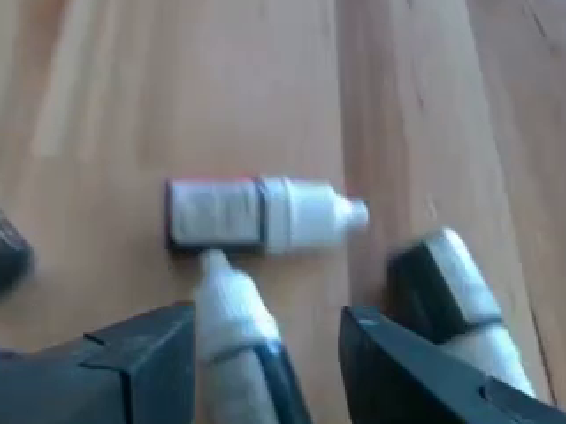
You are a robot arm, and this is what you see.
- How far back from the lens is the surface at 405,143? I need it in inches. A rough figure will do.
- 7 in, roughly.
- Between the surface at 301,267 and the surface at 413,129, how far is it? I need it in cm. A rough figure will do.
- About 6 cm.
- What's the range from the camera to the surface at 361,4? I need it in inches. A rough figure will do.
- Its depth is about 8 in.
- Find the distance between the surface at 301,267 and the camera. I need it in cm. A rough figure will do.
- Its depth is about 15 cm.
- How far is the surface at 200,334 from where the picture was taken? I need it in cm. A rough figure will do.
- 12 cm or so.
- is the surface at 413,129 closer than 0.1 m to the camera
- No
